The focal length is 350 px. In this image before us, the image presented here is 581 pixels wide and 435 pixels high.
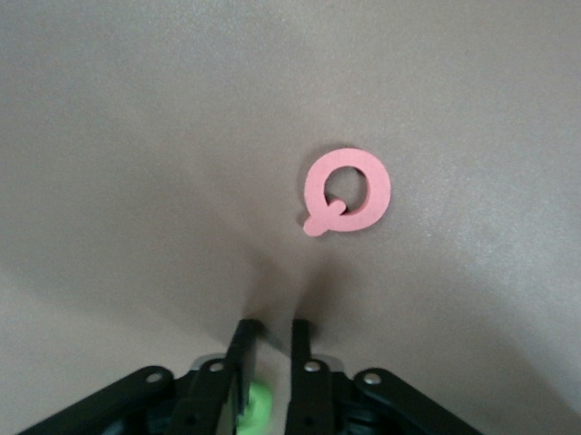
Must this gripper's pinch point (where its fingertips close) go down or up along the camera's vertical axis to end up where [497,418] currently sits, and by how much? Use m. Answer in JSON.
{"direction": "down", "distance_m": 0.029}

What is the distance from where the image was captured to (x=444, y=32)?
125mm

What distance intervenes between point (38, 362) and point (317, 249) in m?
0.146

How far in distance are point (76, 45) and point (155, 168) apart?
5.3cm

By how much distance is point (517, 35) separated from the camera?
0.124 meters

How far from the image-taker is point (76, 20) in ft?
0.427

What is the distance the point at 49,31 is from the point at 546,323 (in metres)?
0.232

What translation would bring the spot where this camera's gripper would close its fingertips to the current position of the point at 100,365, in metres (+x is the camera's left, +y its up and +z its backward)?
(0.082, -0.007, -0.002)

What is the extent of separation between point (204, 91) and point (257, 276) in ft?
0.255

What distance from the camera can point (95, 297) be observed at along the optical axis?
158 millimetres

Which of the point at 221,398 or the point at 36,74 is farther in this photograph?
the point at 36,74

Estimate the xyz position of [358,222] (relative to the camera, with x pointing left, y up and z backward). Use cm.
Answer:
(-2.5, 0.0, -13.6)

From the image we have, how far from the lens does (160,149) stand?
0.140 metres

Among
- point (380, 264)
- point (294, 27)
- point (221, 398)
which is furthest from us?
point (380, 264)

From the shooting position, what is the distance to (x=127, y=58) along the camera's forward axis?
132 mm

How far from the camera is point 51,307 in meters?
0.160

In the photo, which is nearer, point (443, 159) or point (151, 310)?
point (443, 159)

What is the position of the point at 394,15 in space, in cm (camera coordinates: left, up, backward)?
(-3.6, 7.3, -12.4)

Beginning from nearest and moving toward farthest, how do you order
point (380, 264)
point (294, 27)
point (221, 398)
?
point (221, 398)
point (294, 27)
point (380, 264)

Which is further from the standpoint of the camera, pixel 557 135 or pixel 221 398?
pixel 557 135

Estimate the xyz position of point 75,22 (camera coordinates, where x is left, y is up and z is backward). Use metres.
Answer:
(0.081, 0.075, -0.130)

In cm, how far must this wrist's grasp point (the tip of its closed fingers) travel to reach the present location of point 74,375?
9.6

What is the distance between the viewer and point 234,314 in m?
0.156

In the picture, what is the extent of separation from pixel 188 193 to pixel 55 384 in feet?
0.395

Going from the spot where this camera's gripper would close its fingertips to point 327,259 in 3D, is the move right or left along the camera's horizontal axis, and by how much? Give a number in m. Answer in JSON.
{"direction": "right", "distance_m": 0.024}

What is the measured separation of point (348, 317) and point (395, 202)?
5.4 centimetres

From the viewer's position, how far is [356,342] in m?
0.156
